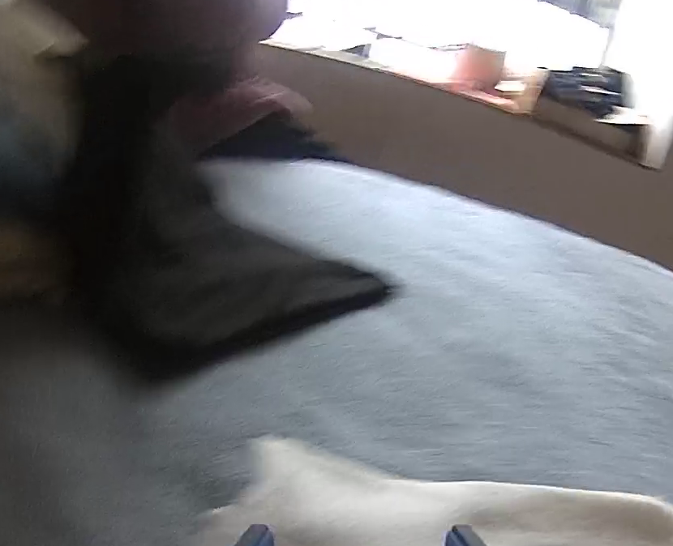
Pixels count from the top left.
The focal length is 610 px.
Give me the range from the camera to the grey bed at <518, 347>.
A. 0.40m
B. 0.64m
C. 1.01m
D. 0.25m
A
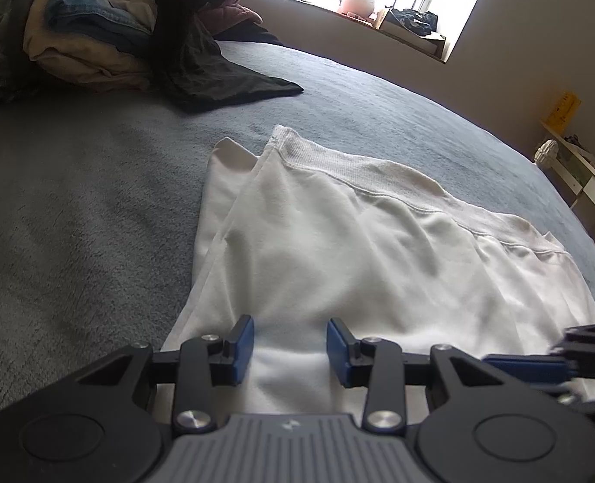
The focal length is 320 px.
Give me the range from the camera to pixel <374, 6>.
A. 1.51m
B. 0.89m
A
